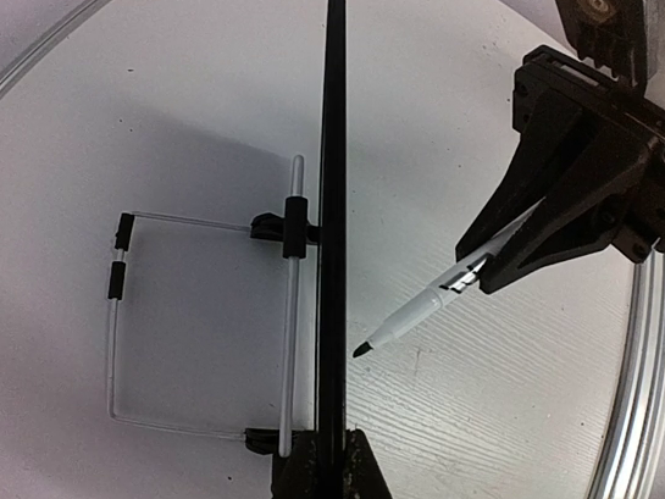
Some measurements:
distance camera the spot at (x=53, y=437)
~23.4 centimetres.
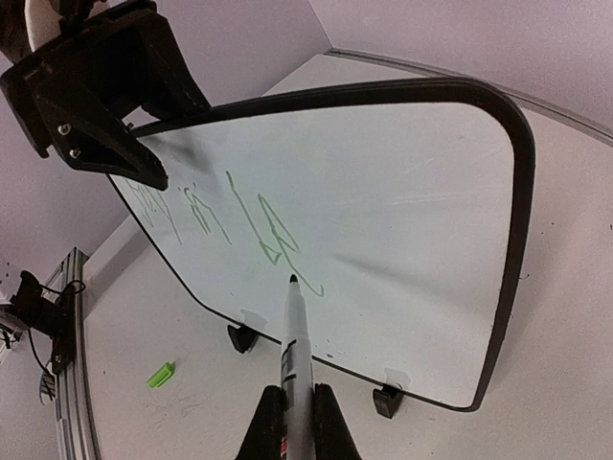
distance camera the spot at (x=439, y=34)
~41.2 centimetres.
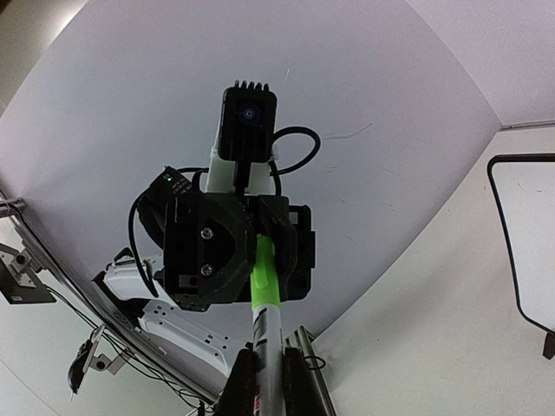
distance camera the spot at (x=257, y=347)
~9.1 centimetres.
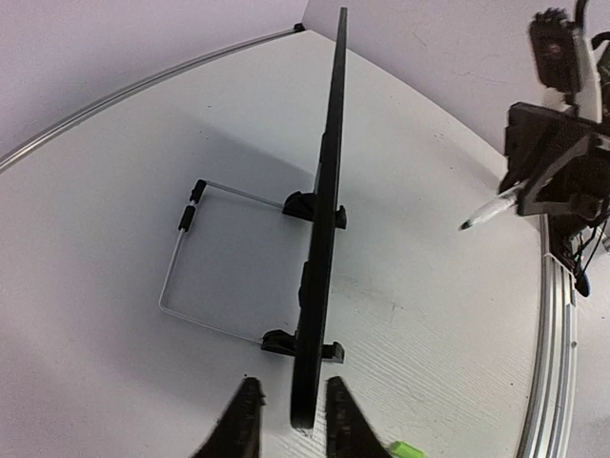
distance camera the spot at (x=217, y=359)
~25.8 centimetres.
